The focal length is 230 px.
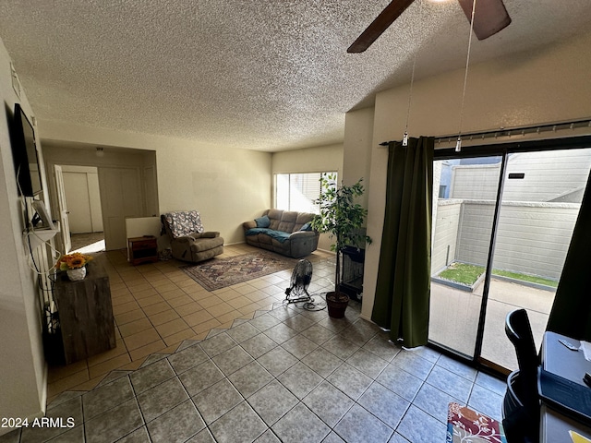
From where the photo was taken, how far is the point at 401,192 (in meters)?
2.32

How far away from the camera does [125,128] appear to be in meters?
4.28

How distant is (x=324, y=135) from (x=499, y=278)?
359 cm

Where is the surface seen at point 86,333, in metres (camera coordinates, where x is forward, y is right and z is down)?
(2.11, -1.92, 1.03)

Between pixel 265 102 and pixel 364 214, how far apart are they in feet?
6.06

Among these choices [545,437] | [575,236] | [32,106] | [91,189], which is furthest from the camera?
[91,189]

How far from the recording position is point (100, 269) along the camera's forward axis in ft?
7.64

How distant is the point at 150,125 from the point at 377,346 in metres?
4.77

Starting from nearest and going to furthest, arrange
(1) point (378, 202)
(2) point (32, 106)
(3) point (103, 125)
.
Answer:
(1) point (378, 202)
(2) point (32, 106)
(3) point (103, 125)

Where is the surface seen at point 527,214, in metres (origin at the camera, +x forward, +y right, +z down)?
(1.88, 1.89, -0.06)

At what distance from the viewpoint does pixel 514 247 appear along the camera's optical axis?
1.93 meters

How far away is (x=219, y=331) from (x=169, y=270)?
2.43 metres

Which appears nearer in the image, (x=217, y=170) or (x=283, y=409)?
(x=283, y=409)

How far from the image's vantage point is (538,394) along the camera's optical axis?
1.02m

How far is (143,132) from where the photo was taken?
4555 mm

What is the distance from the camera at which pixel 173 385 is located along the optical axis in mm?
1850

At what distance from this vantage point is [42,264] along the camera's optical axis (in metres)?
2.53

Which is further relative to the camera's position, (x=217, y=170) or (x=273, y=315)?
(x=217, y=170)

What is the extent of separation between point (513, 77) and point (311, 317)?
115 inches

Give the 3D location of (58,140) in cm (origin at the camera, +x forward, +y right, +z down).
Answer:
(404, -414, -141)

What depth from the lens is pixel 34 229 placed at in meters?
1.83

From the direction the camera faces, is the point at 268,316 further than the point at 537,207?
Yes

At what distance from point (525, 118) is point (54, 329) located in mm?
4380
